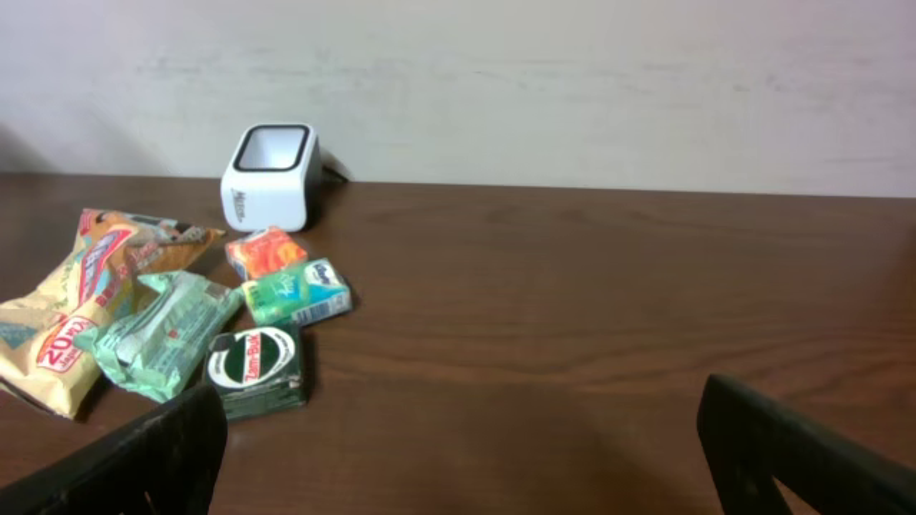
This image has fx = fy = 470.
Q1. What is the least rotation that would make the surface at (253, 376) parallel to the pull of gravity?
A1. 88 degrees

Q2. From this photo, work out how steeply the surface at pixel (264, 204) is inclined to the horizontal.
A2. 90 degrees

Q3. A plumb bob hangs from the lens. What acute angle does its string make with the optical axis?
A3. 58 degrees

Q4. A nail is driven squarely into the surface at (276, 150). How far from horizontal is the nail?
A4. 58 degrees

